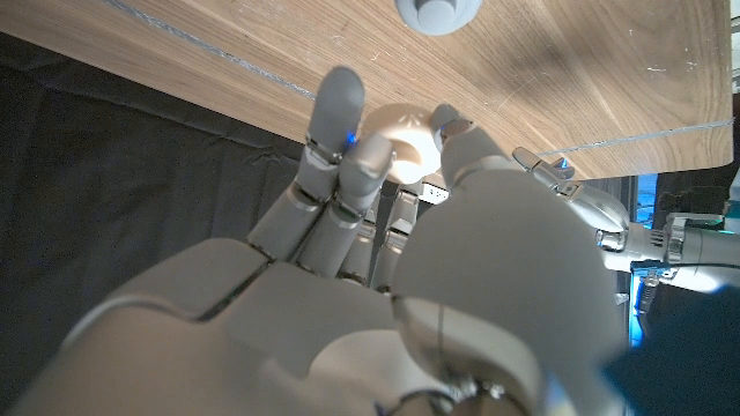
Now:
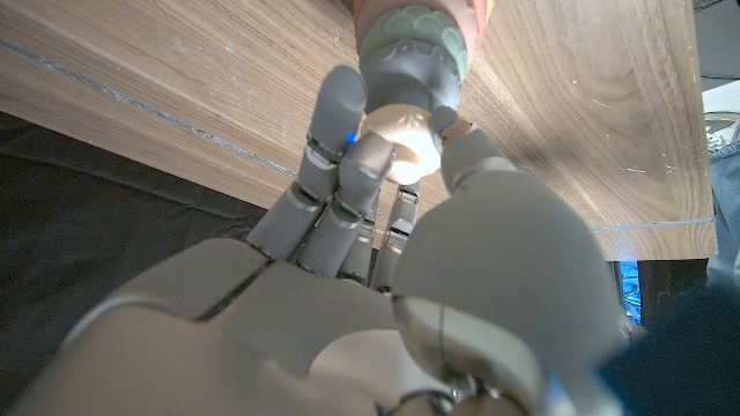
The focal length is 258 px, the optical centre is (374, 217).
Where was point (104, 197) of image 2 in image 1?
[146, 128]
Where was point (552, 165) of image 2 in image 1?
[572, 70]
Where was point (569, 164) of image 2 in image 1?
[589, 68]
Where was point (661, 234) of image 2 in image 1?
[677, 141]
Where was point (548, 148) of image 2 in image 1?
[569, 50]
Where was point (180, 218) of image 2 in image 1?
[214, 148]
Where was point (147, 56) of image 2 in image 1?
out of view
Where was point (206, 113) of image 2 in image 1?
[234, 34]
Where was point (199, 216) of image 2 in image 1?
[230, 146]
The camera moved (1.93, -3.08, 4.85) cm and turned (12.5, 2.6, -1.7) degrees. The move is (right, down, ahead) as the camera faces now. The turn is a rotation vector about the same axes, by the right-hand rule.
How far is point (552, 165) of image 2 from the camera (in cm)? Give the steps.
In image 1: (572, 70)
Lens distortion: small, but non-square pixels can throw off triangulation
Depth: about 32.4 cm
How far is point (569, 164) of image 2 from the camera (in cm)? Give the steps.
In image 1: (589, 68)
Lens distortion: small, but non-square pixels can throw off triangulation
Depth: about 31.7 cm
